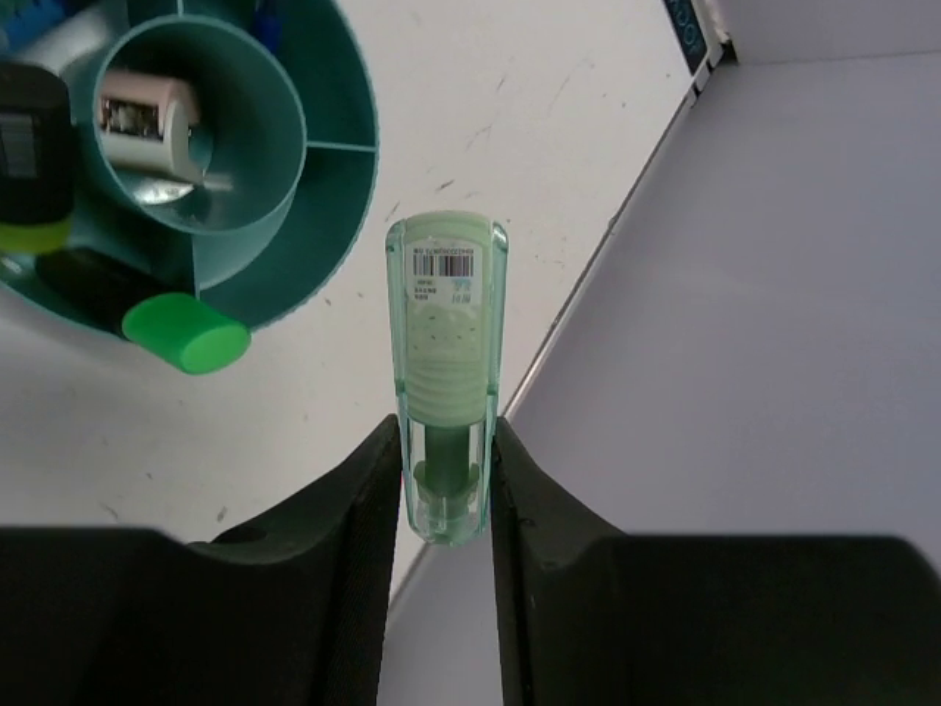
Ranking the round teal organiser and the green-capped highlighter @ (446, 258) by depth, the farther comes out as the round teal organiser.
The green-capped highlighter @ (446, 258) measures 2.5 cm across.
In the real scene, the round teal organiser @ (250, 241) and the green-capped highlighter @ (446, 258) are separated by 19.0 cm, point to point.
